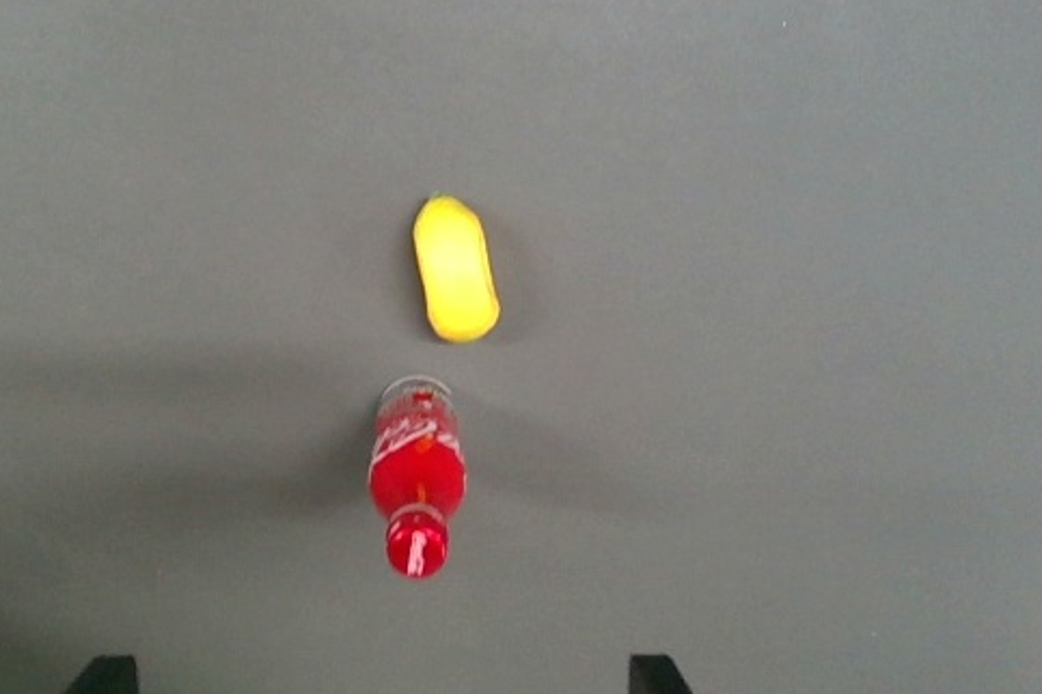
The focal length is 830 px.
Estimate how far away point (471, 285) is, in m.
0.469
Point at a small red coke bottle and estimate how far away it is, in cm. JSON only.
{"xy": [419, 462], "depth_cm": 41.6}
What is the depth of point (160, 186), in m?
0.493
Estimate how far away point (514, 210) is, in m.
0.502
